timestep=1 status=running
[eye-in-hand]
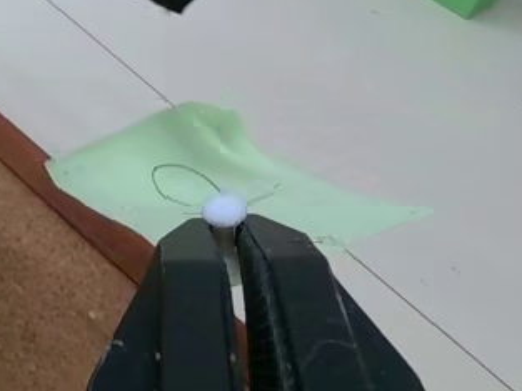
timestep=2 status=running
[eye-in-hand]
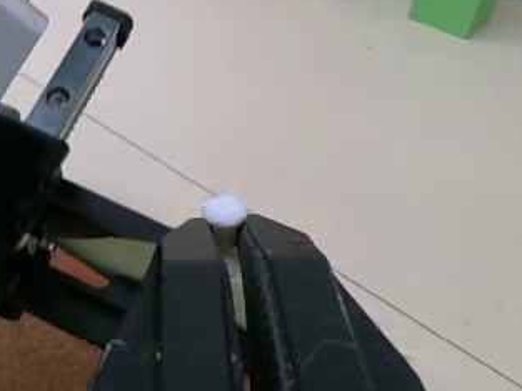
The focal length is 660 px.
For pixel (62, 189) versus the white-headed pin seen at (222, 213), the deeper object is pixel (62, 189).
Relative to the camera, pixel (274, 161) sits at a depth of 37.1 centimeters.
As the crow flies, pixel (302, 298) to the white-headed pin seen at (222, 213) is 2.4 centimeters.
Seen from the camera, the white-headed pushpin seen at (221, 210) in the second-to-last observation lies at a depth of 9.9 centimeters.
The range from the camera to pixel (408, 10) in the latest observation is 55.0 centimeters.
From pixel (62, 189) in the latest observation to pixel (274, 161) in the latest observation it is 23.4 centimeters.
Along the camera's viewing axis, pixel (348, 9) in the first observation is 47.3 centimeters out.
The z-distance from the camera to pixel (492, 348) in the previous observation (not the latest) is 28.9 centimeters.
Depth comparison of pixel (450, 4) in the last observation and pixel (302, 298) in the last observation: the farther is pixel (450, 4) in the last observation.
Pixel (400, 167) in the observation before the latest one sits 35.8 centimeters from the camera.
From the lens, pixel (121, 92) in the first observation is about 32.9 centimeters away.
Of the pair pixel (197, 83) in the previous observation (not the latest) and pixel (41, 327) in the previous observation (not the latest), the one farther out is pixel (197, 83) in the previous observation (not the latest).
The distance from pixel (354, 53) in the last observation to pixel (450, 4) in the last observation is 9.0 centimeters.
